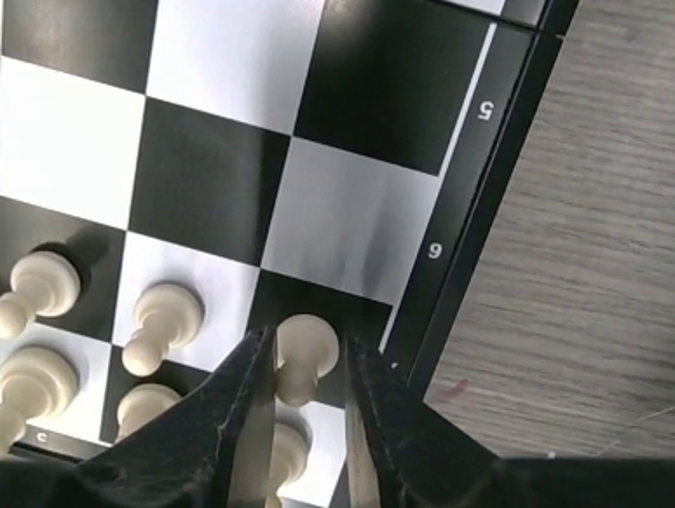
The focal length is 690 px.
Of the surface at (494, 37) and the surface at (320, 430), the one nearer the lens is the surface at (494, 37).
Along the camera's viewing axis, the surface at (600, 480) is 3.4 cm out.
Relative to the camera, the surface at (415, 79) sits at a depth of 13.6 cm.
The distance from the camera to the surface at (323, 217) is 14.9 cm.
The surface at (81, 117) lies at roughly 14.4 cm from the camera.
Measured from the camera, the surface at (634, 257) is 16.3 cm away.
